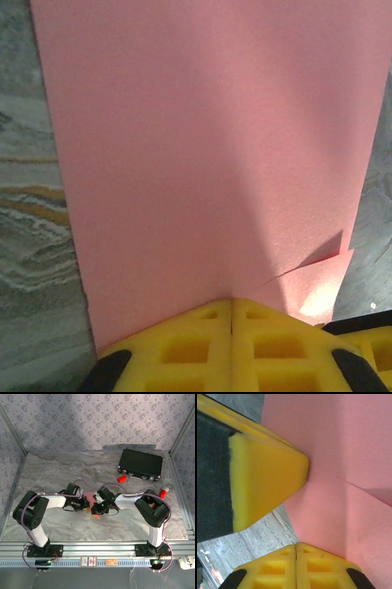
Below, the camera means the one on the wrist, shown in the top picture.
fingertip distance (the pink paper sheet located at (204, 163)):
0.048 meters
